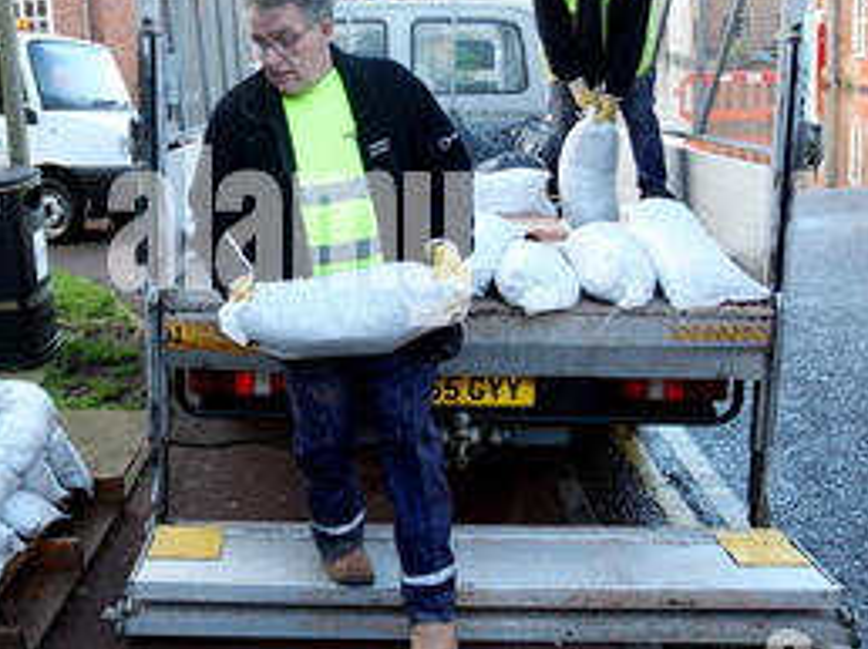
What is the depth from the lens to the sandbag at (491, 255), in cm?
391.8
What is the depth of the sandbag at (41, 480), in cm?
405.9
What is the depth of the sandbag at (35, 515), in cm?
383.2
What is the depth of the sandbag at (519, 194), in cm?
502.3
